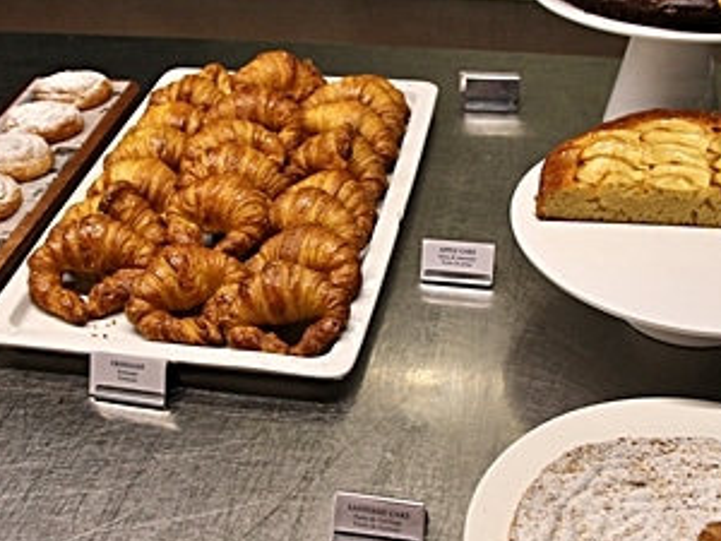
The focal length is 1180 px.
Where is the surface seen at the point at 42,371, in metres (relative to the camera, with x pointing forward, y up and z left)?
(1.43, -0.12, 0.39)

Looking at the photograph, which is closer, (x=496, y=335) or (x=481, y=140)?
(x=496, y=335)

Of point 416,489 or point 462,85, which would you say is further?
point 462,85

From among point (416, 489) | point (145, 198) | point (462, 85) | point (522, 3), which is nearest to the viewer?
point (416, 489)

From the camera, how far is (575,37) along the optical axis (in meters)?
2.95

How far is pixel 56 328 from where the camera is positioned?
1.43 meters

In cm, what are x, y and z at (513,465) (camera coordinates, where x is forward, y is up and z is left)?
(120, -20, -15)

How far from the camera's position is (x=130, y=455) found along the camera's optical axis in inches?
51.7

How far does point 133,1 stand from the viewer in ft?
10.0

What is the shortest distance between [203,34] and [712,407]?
2071 millimetres

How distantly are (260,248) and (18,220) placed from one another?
0.38 metres

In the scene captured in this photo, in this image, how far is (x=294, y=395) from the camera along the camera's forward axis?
4.53 feet

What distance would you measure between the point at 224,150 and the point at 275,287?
0.33 metres

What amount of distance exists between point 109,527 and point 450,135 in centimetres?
91

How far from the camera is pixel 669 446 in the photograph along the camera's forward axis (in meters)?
1.20

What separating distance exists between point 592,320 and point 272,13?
5.66 ft

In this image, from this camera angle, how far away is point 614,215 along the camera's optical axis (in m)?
1.42

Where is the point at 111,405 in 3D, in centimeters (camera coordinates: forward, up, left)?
(139, -16, 30)

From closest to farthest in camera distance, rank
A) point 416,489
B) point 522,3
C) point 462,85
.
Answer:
point 416,489, point 462,85, point 522,3

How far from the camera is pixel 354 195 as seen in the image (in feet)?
5.18

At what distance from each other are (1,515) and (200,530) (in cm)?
22

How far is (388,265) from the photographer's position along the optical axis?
153 centimetres

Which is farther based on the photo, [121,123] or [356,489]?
[121,123]
